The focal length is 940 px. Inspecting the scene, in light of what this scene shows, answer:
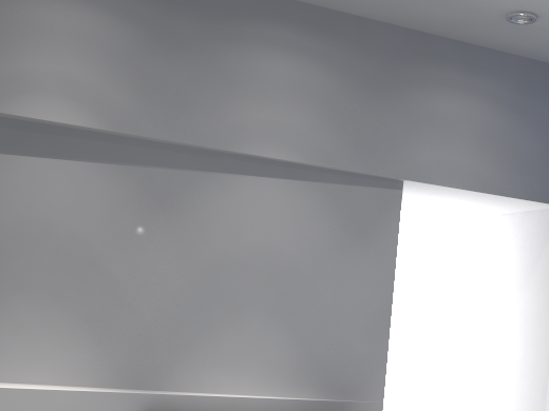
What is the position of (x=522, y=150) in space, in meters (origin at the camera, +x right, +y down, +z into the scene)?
(1.29, -0.29, 4.84)

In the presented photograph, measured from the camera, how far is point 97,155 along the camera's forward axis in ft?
13.7

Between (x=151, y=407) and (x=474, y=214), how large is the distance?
8.26 ft

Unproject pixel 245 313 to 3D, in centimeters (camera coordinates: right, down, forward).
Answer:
(-13, 50, 431)

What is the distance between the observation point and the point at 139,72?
4.18m

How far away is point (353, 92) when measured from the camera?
4526mm

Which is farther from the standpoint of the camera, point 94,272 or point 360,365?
point 360,365

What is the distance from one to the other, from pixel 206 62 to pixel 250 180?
0.56 meters

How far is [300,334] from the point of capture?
439cm

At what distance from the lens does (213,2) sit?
4316 millimetres

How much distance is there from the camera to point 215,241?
14.1 ft

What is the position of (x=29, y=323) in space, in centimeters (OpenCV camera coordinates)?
(-102, 50, 402)

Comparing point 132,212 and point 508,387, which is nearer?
point 132,212

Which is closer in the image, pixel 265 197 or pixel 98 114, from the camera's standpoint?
pixel 98 114

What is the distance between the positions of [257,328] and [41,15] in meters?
1.63

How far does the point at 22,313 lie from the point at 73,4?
4.31 feet

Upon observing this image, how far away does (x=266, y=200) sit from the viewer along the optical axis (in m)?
4.39

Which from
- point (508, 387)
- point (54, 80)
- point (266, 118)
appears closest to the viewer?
point (54, 80)

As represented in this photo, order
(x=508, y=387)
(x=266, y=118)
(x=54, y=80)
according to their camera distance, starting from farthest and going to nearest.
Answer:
(x=508, y=387) > (x=266, y=118) > (x=54, y=80)

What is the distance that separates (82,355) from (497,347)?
2.47m

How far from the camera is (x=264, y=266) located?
14.3 ft

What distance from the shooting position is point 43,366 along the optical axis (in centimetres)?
402

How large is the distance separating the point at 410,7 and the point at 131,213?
1.58m
